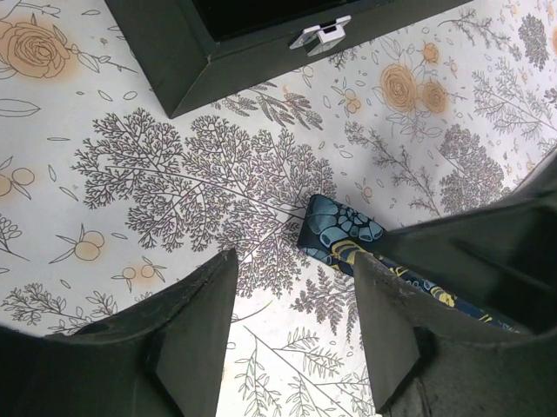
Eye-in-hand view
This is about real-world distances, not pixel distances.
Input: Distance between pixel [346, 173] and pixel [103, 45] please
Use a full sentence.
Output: Measured in 3D, the distance from pixel [346, 173] to pixel [103, 45] is 165 millimetres.
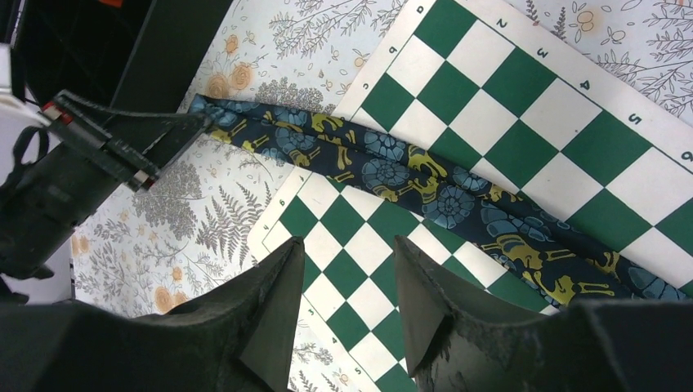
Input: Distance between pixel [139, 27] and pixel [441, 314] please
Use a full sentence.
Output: Measured in 3D, the distance from pixel [139, 27] to pixel [441, 314] is 467 millimetres.
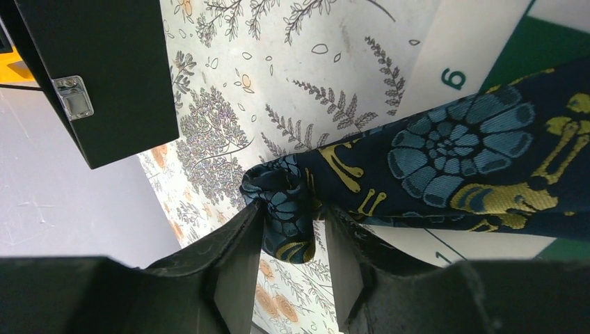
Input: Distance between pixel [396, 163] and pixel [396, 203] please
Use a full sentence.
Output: Measured in 3D, the distance from pixel [396, 163] to pixel [396, 203] is 16 millimetres.
